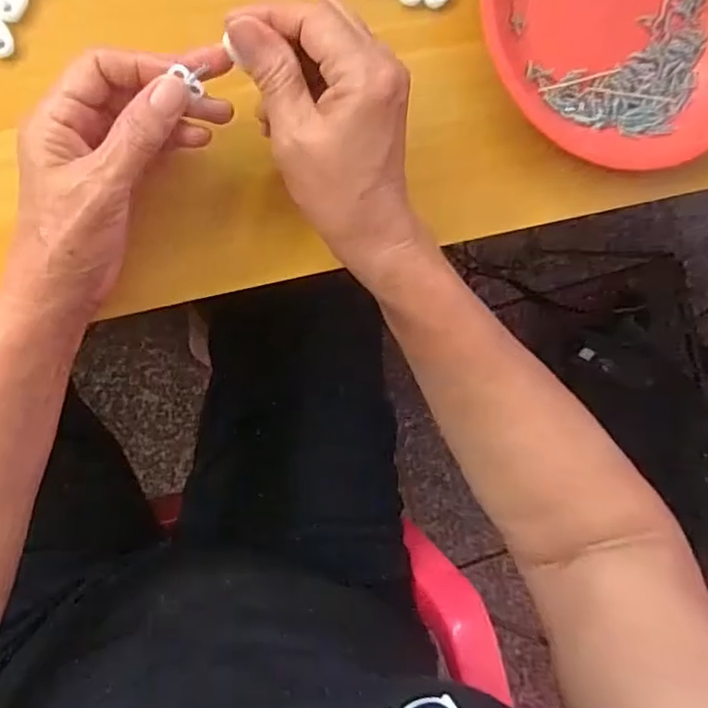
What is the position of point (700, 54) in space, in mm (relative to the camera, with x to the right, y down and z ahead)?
(216, -197, 428)

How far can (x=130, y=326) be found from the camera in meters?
0.821

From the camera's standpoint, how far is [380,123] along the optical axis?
273 mm

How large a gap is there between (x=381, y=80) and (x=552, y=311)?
0.410 metres

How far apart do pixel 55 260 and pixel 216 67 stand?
122 millimetres

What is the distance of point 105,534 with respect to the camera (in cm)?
48.4

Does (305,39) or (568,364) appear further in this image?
(568,364)

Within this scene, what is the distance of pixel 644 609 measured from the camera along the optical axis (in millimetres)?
324

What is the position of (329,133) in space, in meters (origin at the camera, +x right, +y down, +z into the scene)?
(-0.014, -0.103, 0.275)

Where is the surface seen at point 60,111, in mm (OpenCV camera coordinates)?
(-133, -111, 247)

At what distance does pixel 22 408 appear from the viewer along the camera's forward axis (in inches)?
10.80

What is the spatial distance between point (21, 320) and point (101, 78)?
0.120m

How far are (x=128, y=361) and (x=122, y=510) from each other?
14.88 inches

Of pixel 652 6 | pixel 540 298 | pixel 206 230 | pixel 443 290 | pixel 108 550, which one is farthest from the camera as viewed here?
pixel 540 298

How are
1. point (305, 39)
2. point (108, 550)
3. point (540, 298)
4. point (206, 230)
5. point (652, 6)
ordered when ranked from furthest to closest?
point (540, 298) > point (108, 550) > point (652, 6) > point (206, 230) > point (305, 39)

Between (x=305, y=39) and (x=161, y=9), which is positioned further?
(x=161, y=9)

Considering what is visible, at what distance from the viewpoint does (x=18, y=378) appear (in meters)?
0.268

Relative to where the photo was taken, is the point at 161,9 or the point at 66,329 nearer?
the point at 66,329

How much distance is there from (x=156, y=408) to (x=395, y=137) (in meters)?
0.662

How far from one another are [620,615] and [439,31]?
1.074ft

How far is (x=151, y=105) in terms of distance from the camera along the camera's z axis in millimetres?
256

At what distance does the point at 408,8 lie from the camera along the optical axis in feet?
1.204

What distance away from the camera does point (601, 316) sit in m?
0.621
